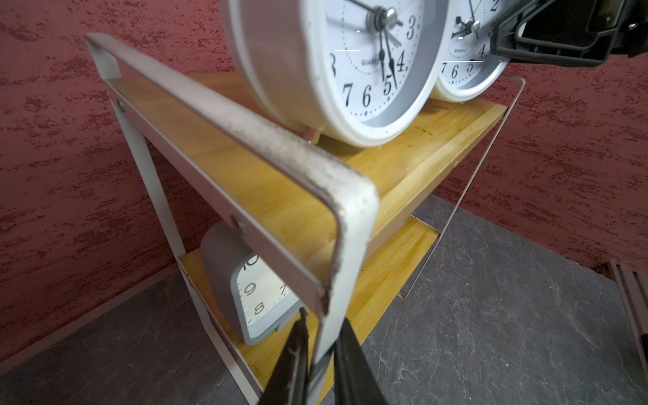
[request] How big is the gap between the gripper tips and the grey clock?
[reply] 9.5 cm.
